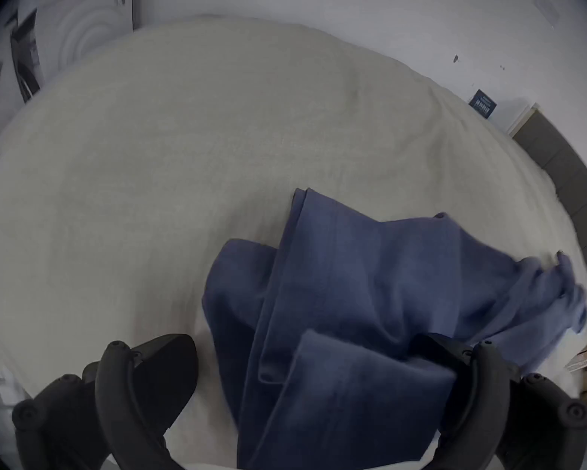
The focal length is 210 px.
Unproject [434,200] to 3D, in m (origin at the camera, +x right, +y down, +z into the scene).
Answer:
(0.125, -0.031, 0.160)

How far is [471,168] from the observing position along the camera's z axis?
0.746ft

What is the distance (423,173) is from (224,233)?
0.604 ft

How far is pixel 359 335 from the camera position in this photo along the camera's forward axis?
0.082m

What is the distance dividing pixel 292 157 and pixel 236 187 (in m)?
0.047

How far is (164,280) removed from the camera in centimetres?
9.0

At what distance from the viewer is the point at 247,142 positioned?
0.141 metres

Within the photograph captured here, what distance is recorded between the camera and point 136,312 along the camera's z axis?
0.263 feet

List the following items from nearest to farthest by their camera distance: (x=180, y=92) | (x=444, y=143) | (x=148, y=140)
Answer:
(x=148, y=140), (x=180, y=92), (x=444, y=143)

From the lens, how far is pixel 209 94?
0.539 ft

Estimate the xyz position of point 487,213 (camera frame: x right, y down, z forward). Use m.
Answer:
(0.236, -0.029, 0.187)

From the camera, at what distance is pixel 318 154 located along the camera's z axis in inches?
5.90

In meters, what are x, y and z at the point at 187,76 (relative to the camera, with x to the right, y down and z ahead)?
(-0.121, -0.178, 0.177)

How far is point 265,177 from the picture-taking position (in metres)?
0.130

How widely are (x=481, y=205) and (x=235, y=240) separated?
0.272 m

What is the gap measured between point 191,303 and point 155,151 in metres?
0.109

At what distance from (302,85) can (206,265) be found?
21.8cm

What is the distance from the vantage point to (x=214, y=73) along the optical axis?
18.7cm

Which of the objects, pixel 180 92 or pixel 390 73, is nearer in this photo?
pixel 180 92

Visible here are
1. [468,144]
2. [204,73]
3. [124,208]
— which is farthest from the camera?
[468,144]

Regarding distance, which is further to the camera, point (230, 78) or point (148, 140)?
point (230, 78)

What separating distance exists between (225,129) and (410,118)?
0.803 feet

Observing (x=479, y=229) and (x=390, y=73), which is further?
(x=390, y=73)
